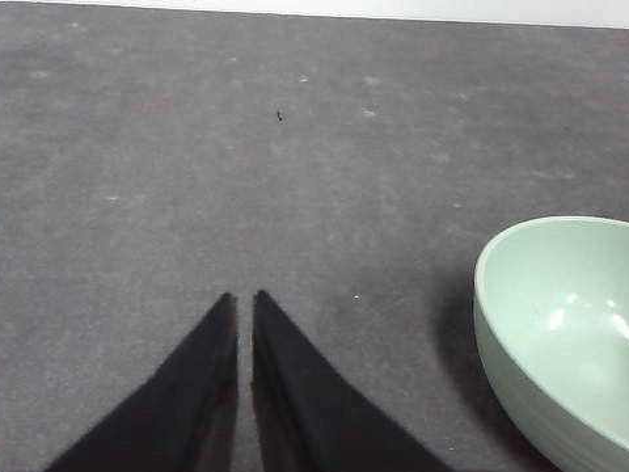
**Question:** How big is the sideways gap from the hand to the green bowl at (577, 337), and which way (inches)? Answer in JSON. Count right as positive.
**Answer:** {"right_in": 6}

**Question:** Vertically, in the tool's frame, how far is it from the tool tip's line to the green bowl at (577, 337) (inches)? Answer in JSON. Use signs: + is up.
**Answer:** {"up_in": -4}

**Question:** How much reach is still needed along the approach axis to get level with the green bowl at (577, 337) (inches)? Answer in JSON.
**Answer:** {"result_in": 5}

